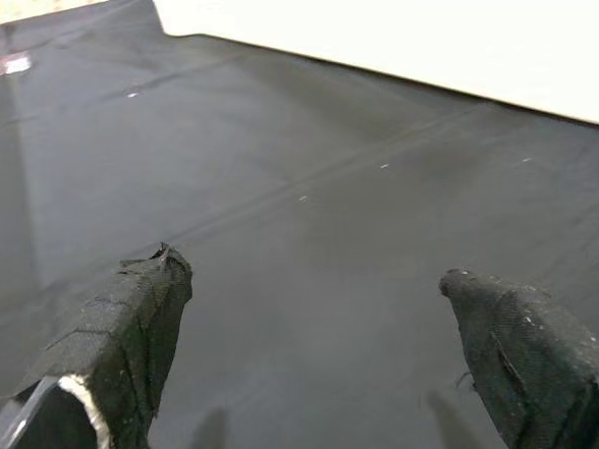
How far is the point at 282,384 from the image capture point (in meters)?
0.165

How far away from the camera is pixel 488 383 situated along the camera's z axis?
0.083m

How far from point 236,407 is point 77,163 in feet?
0.679

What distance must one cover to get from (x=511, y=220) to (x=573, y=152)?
0.072 metres

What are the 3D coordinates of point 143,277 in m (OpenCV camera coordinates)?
(-0.030, 0.010, 0.080)

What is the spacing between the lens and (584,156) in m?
0.241

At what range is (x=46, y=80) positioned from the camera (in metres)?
0.388

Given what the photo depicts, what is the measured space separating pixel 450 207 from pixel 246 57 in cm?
24.9

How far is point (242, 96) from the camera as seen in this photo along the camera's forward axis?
33.0 cm

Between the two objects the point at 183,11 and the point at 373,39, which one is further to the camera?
the point at 183,11

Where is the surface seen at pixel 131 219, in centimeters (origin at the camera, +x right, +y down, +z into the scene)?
(-9.6, -0.3, 23.6)

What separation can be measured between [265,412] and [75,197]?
180 millimetres

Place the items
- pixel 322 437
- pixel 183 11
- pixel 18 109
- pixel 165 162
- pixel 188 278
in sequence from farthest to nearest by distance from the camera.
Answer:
pixel 183 11 > pixel 18 109 > pixel 165 162 > pixel 322 437 > pixel 188 278

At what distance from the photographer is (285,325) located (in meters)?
0.184

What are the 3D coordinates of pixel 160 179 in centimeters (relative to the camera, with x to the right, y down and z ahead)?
(-8.8, -2.8, 26.2)

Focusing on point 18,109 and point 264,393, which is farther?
point 18,109

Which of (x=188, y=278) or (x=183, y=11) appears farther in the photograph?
(x=183, y=11)

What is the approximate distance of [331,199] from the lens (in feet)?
0.786

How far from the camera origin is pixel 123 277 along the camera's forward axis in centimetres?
8.0

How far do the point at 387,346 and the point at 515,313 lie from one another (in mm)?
103

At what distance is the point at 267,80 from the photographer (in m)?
0.344

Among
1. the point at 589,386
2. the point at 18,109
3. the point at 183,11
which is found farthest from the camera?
the point at 183,11

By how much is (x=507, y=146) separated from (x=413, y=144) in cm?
5.6
